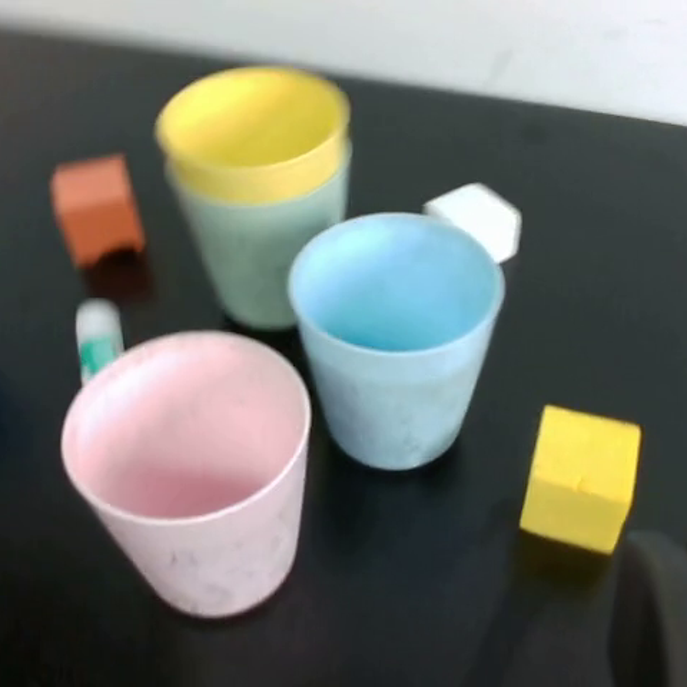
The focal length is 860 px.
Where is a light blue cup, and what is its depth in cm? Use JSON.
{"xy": [397, 337], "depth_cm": 38.6}
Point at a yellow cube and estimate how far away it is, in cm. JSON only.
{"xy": [581, 477], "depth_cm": 31.4}
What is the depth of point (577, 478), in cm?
31.3
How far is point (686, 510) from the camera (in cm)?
33.8
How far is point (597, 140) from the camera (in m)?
0.523
